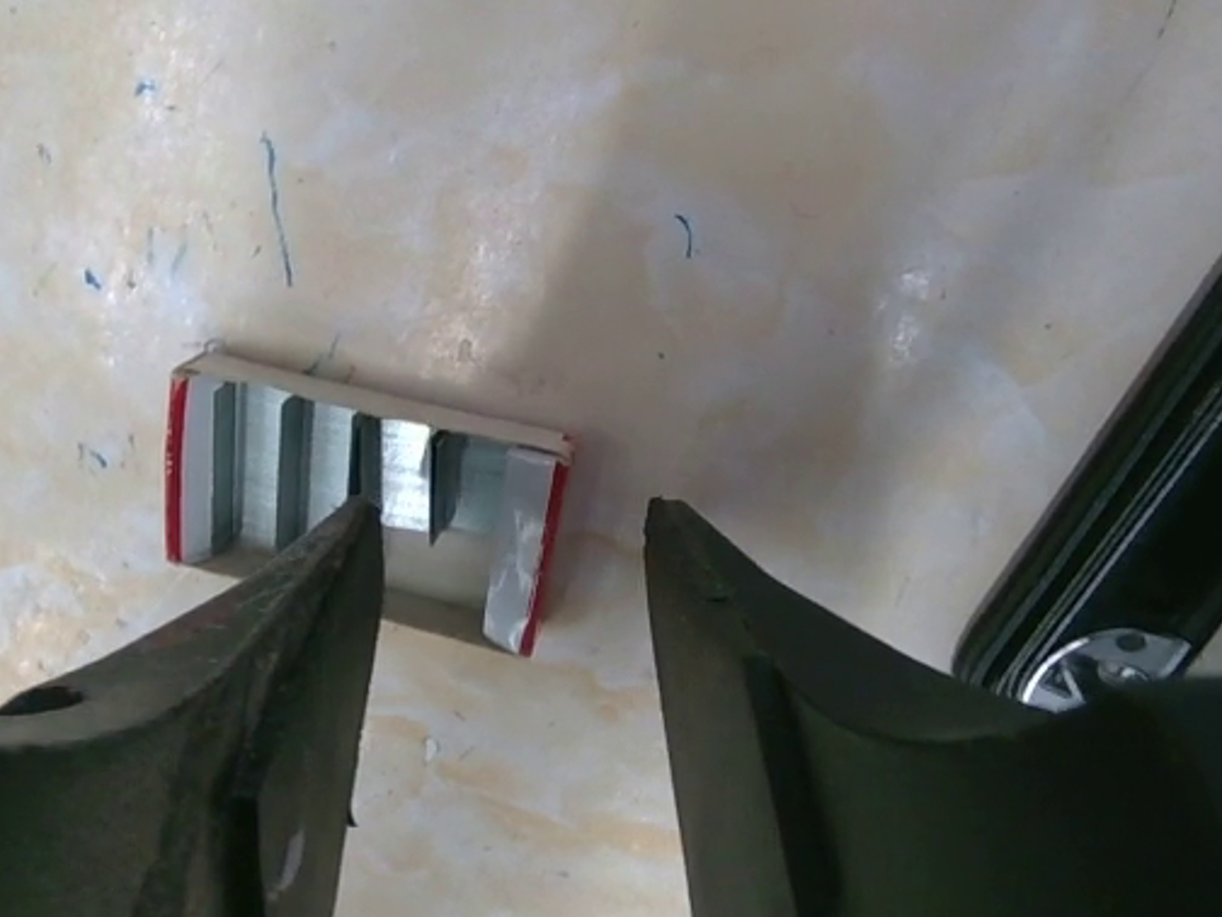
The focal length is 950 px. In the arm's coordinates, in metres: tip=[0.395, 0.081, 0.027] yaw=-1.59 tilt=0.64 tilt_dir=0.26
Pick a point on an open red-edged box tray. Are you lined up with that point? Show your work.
Open red-edged box tray: pixel (406, 479)
Where the gripper would land if lowered vertically: (523, 509)
Error right in the picture ~ -0.022 m
Error up in the picture ~ 0.001 m
Picture right, in the arm's axes = (cos(yaw), sin(yaw)) = (cos(-1.59), sin(-1.59)) = (-0.019, -1.000)
Picture up, in the arm's axes = (-sin(yaw), cos(yaw)) = (1.000, -0.019)
Move = error right * picture right + error up * picture up = -0.022 * (-0.019, -1.000) + 0.001 * (1.000, -0.019) = (0.001, 0.022) m
New position = tip + move = (0.395, 0.081) + (0.001, 0.022) = (0.396, 0.103) m
Length of the move = sqrt(0.001**2 + 0.022**2) = 0.022 m
Lined up (within 0.02 m)? 0.022 >= 0.02, so no
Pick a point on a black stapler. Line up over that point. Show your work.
Black stapler: pixel (1186, 464)
Where the gripper would land if lowered vertically: (523, 509)
Error right in the picture ~ 0.094 m
Error up in the picture ~ 0.016 m
Picture right, in the arm's axes = (cos(yaw), sin(yaw)) = (cos(-1.59), sin(-1.59)) = (-0.019, -1.000)
Picture up, in the arm's axes = (-sin(yaw), cos(yaw)) = (1.000, -0.019)
Move = error right * picture right + error up * picture up = 0.094 * (-0.019, -1.000) + 0.016 * (1.000, -0.019) = (0.014, -0.094) m
New position = tip + move = (0.395, 0.081) + (0.014, -0.094) = (0.409, -0.013) m
Length of the move = sqrt(0.014**2 + (-0.094)**2) = 0.095 m
Lined up to begin with (within 0.02 m)? 0.095 >= 0.02, so no
